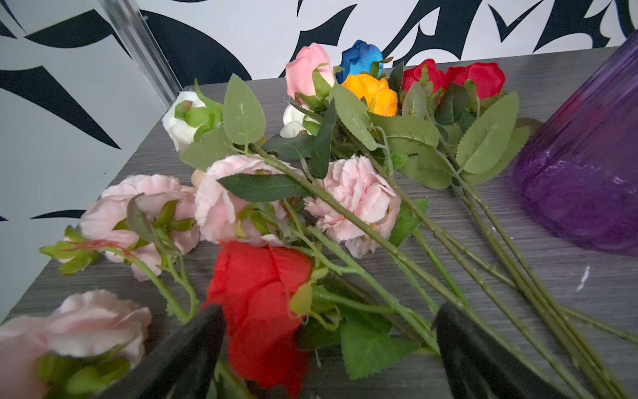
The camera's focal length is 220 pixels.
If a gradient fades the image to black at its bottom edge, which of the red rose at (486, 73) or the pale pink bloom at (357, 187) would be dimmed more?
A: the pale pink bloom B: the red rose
A
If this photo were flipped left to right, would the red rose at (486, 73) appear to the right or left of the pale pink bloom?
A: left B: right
A
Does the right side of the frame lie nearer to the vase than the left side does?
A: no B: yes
B
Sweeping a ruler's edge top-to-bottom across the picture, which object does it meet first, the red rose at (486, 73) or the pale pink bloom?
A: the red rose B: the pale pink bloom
A
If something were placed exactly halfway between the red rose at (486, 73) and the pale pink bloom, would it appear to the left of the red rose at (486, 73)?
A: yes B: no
A
